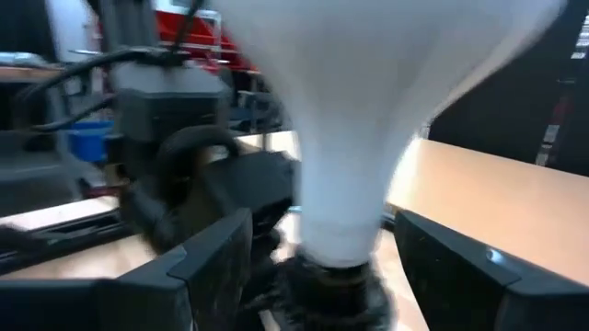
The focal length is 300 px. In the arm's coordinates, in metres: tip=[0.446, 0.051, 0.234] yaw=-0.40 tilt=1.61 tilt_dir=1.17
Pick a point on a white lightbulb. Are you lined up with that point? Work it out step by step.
White lightbulb: pixel (366, 63)
Going straight down, the gripper lands at: (324, 219)
Gap right in the picture ≈ 0.007 m
Gap up in the picture ≈ -0.020 m (as if seen from straight overhead; perspective puts the point's pixel above the landing spot)
Picture right, in the arm's axes = (cos(yaw), sin(yaw)) = (cos(-0.40), sin(-0.40)) = (0.921, -0.389)
Picture up, in the arm's axes = (-sin(yaw), cos(yaw)) = (0.389, 0.921)
Move = gap right × picture right + gap up × picture up = 0.007 × (0.921, -0.389) + (-0.020) × (0.389, 0.921) = (-0.001, -0.021) m
New position = tip + move = (0.446, 0.051) + (-0.001, -0.021) = (0.445, 0.030) m
Length of the move = √((-0.001)² + (-0.021)²) = 0.021 m
Lined up (within 0.02 m)? 0.021 ≥ 0.02, so no
